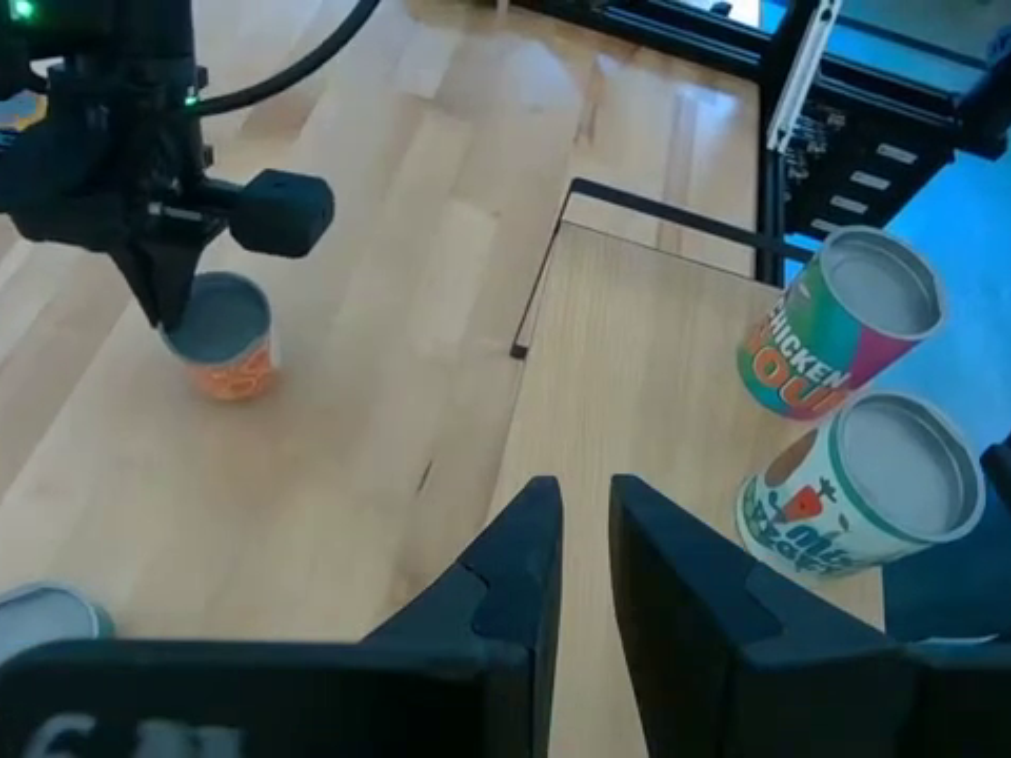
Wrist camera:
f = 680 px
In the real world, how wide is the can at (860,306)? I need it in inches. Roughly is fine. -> 2
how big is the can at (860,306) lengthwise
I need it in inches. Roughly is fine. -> 4
